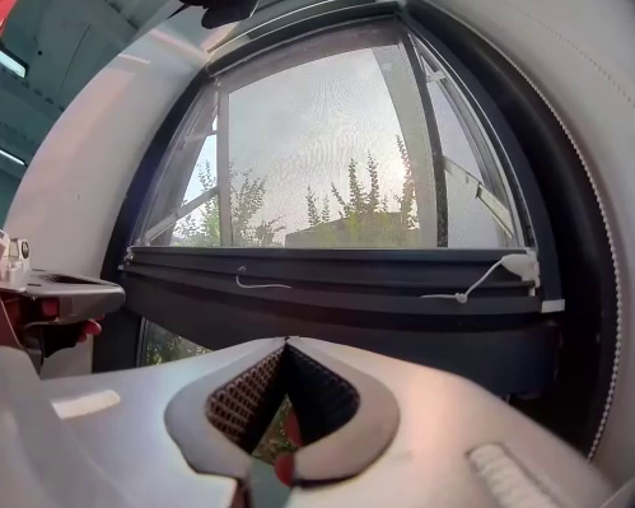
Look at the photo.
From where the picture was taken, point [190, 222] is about 51.1 cm away.
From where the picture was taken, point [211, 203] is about 58.9 cm away.
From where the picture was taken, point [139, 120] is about 31.0 cm away.
